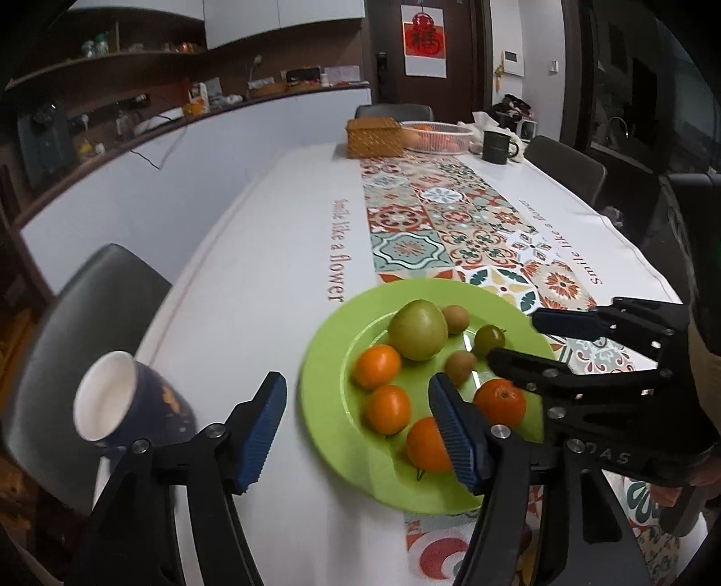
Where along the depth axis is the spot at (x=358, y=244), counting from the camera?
I'd estimate 37.8 cm.
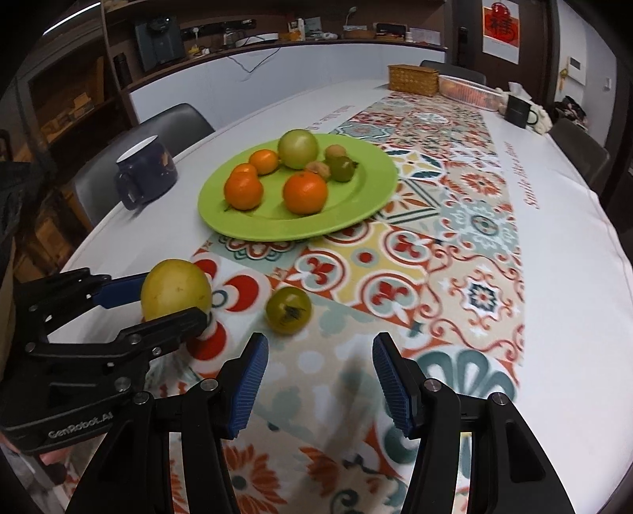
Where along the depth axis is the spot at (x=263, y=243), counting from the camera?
I'd estimate 21.0 cm.
